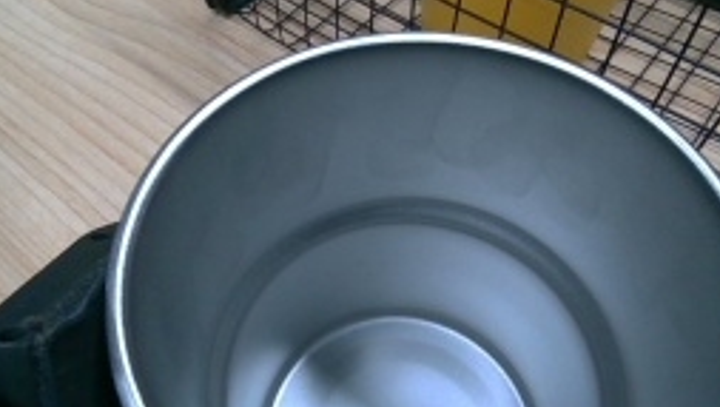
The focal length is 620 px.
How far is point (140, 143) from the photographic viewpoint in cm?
19.5

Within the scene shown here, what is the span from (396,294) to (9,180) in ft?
0.44

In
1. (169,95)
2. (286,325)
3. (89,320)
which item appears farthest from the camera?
(169,95)

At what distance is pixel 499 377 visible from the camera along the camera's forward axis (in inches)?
4.47

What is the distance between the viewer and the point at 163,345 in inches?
2.89

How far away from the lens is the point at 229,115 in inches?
3.07

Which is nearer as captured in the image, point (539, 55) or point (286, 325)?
point (539, 55)

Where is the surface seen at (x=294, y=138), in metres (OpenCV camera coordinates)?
(-0.009, -0.009, 0.088)

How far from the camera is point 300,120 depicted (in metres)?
0.09

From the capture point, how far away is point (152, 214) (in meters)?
0.07

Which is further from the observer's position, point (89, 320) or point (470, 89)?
point (470, 89)

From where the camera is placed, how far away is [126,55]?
21.9 cm

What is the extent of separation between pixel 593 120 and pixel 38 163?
16.9 cm

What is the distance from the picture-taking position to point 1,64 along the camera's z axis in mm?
217

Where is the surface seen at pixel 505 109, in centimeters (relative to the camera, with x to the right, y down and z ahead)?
(2.1, -1.3, 8.8)

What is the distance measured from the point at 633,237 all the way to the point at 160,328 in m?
0.06

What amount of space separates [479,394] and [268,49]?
150 mm
